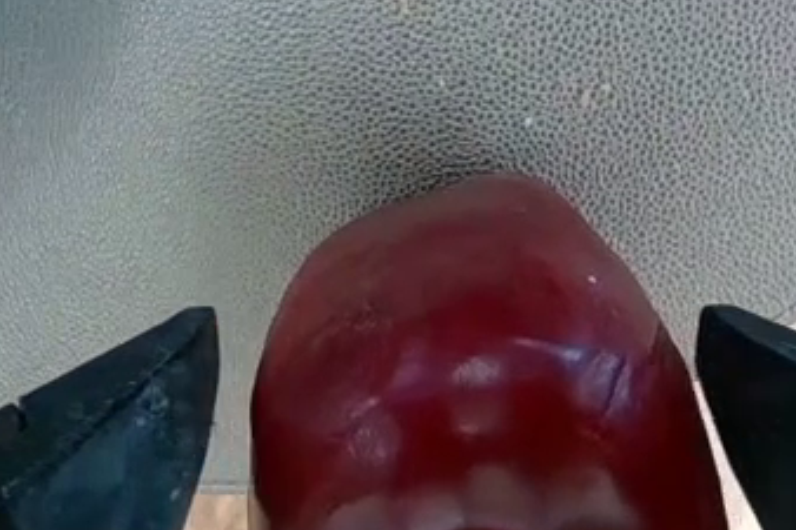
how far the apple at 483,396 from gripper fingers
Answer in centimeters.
That's about 2.8 centimeters.
